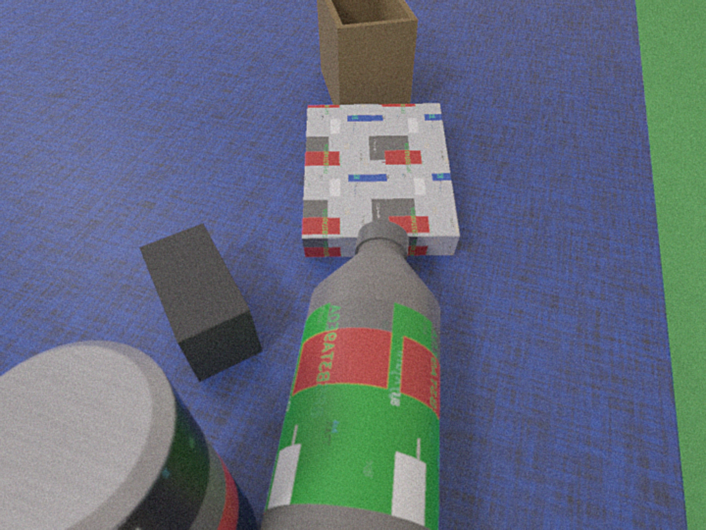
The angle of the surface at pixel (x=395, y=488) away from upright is 62°.
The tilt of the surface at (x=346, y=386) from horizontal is 10°.
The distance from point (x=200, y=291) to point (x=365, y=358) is 0.102 m.
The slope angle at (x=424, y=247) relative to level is 81°.
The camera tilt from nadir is 40°.
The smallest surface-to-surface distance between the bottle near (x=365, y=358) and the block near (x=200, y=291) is 0.028 m.
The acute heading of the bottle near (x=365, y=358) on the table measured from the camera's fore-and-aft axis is 7°.
